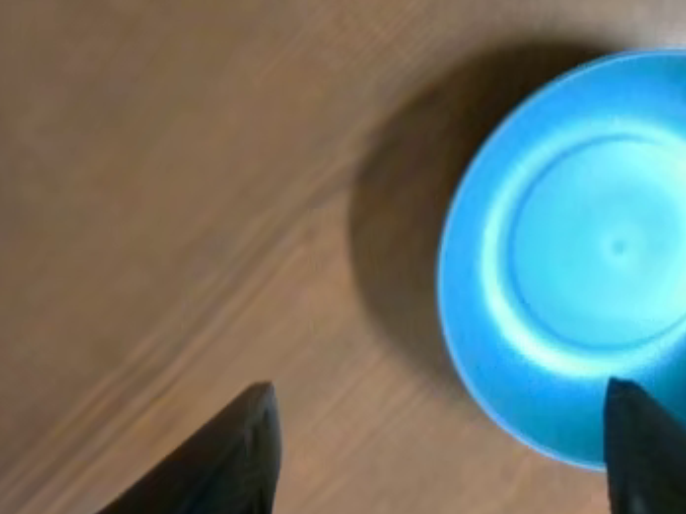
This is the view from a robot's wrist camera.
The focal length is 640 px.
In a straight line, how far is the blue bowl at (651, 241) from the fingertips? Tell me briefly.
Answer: The distance separating the blue bowl at (651, 241) from the fingertips is 26.8 centimeters.
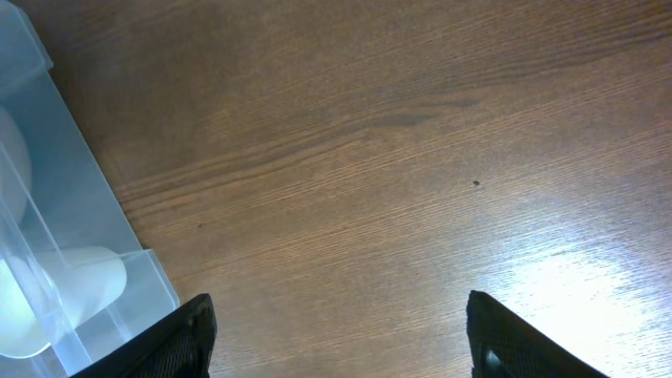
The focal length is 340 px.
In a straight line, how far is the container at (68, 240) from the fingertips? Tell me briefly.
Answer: The distance separating the container at (68, 240) from the fingertips is 37.0 centimeters.
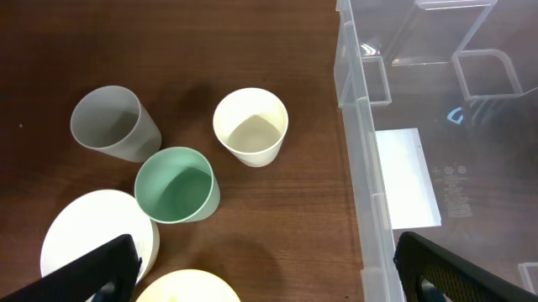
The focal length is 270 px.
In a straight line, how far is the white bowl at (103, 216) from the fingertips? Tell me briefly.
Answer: The distance separating the white bowl at (103, 216) from the fingertips is 30.8 centimeters.
